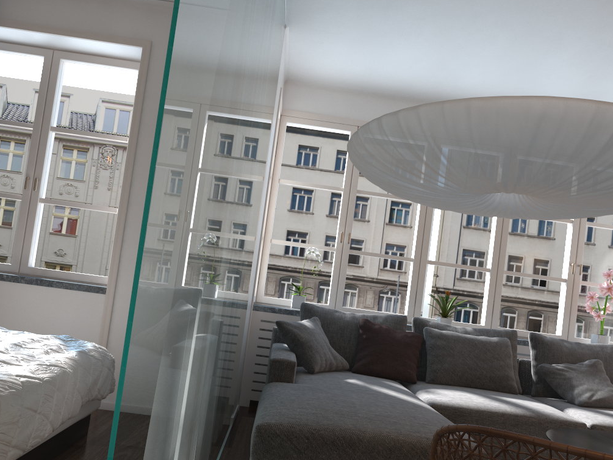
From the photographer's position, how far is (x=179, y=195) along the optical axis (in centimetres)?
106

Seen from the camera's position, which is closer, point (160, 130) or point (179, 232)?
point (160, 130)

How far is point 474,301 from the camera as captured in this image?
5219cm

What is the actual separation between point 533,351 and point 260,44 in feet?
10.2

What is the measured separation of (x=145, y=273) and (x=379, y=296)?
5823cm

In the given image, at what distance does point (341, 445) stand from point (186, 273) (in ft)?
3.92

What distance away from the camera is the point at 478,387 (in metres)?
3.73

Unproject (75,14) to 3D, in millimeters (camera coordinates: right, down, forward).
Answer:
(-1600, -1482, 3851)

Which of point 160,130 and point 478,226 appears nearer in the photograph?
point 160,130

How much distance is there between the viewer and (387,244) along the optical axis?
58848 mm

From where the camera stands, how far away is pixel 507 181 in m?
2.06

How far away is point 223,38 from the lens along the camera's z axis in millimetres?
1355

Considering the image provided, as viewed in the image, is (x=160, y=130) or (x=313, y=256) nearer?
(x=160, y=130)

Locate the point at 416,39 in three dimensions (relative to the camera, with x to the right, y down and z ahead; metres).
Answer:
(0.76, -1.31, 3.85)

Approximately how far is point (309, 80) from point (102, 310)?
2.59m

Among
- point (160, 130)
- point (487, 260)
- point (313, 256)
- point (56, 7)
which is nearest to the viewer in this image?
point (160, 130)

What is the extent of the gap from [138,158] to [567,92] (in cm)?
332

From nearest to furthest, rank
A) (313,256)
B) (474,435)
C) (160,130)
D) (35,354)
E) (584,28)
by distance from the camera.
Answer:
(160,130), (474,435), (35,354), (584,28), (313,256)

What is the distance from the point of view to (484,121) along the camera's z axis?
1.81 metres

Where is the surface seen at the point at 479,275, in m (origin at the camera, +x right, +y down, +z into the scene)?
(16.85, 4.45, 52.53)

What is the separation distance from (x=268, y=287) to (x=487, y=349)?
58.6m

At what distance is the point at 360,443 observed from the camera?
208 centimetres

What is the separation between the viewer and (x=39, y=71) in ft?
102
